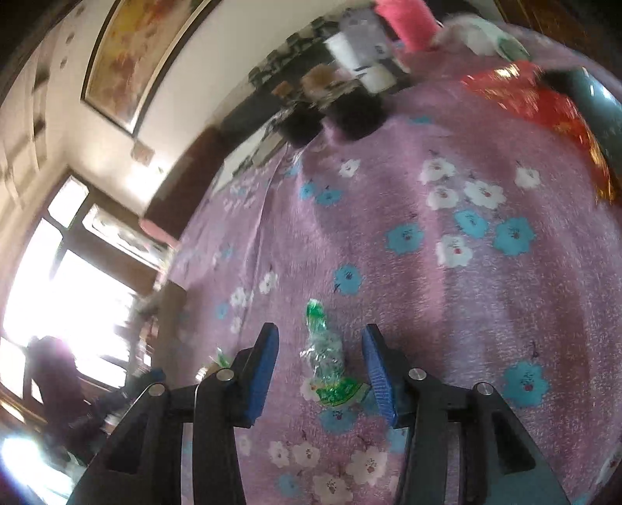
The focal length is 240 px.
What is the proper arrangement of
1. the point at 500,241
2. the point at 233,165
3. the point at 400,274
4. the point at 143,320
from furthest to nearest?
the point at 233,165, the point at 143,320, the point at 400,274, the point at 500,241

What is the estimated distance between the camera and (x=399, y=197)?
0.510 ft

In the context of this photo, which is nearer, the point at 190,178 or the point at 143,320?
the point at 143,320

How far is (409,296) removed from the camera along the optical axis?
121mm

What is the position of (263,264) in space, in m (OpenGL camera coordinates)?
(-0.053, 0.002, -0.233)

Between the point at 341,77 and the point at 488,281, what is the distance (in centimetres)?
25.3

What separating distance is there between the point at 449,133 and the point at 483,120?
0.112ft

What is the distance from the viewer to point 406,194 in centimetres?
15.2

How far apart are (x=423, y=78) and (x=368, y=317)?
0.282 metres

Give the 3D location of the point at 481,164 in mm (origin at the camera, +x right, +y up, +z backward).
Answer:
(107, 67, -118)

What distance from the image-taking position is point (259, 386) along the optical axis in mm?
81

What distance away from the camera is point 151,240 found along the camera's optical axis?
279.2 centimetres

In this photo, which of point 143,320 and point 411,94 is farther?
point 143,320

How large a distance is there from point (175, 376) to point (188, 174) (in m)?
1.503

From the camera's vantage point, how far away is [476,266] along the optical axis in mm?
94

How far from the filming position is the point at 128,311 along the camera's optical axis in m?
2.325

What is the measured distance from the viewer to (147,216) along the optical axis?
1.141m

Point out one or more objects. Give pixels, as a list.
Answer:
- crumpled clear-and-green wrapper (327, 357)
- red packet (544, 105)
